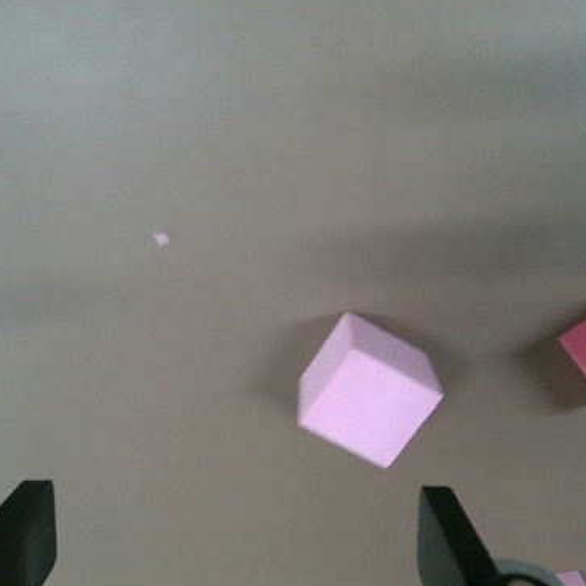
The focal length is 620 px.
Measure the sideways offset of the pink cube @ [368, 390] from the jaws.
Roughly 63 millimetres right for the pink cube @ [368, 390].

